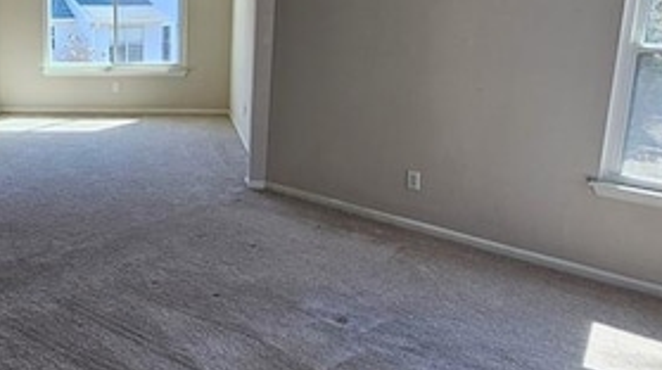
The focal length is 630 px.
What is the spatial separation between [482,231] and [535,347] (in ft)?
3.79

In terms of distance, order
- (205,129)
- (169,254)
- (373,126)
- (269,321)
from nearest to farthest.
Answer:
(269,321) → (169,254) → (373,126) → (205,129)

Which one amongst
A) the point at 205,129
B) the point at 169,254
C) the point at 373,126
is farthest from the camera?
the point at 205,129

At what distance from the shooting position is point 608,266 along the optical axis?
3.96 m

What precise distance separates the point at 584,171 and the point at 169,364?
8.20 feet

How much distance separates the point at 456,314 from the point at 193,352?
4.38 feet

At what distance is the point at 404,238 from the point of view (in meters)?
4.31

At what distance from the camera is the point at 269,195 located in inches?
192

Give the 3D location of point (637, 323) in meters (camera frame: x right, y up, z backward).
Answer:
(1.36, -0.62, -3.53)

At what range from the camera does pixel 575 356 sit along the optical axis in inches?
124

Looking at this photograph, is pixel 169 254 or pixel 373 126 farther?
pixel 373 126

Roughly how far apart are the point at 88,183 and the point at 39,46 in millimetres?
3190

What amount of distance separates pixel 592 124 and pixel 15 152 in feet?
14.9

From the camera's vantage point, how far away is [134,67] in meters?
7.39

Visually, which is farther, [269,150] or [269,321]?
[269,150]

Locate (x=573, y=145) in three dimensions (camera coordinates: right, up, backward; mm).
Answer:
(1250, 241, -3911)

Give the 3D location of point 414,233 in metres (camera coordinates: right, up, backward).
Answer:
(0.48, -0.29, -4.41)

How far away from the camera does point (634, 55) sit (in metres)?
3.69

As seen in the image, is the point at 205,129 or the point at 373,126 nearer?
the point at 373,126

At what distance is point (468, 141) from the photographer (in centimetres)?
419

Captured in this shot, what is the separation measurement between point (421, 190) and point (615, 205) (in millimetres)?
1048

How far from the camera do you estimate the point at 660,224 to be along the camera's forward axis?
3786 mm

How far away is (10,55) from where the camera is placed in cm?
689
